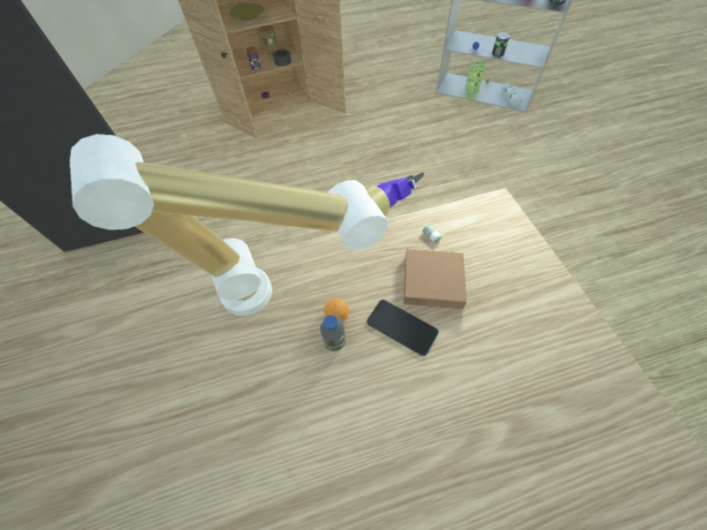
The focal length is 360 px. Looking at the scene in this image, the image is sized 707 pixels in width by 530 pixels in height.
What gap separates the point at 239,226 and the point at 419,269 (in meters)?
1.272

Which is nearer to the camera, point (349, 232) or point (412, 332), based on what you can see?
point (349, 232)

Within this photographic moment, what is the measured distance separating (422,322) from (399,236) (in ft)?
0.878

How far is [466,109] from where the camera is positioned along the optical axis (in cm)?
236.2

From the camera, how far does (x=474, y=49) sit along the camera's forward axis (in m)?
2.202

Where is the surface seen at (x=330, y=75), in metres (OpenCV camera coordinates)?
(-0.140, -1.175, 2.213)

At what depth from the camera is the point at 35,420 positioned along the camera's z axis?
76.6 centimetres

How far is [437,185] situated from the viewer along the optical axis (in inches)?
78.77

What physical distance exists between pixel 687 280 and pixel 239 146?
2458mm

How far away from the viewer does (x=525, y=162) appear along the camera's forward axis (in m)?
2.073

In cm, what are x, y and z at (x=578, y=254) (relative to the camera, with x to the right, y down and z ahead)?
(108.3, -4.9, 171.9)

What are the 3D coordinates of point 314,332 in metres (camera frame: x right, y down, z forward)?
(-0.094, 0.161, 0.852)

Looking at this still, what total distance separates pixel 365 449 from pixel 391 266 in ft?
1.441

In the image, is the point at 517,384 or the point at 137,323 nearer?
the point at 517,384

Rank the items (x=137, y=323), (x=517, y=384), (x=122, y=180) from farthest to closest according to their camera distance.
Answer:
1. (x=137, y=323)
2. (x=517, y=384)
3. (x=122, y=180)

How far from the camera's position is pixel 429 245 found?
0.979m

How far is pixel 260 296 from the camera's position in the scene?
34.28 inches

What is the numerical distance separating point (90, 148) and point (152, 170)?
81 mm

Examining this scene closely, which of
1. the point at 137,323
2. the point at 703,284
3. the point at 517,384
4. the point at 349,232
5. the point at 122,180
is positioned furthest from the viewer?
the point at 703,284

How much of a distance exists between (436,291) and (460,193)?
1253 millimetres

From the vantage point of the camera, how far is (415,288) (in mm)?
863

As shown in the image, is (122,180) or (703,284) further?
(703,284)

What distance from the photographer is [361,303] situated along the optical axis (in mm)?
890
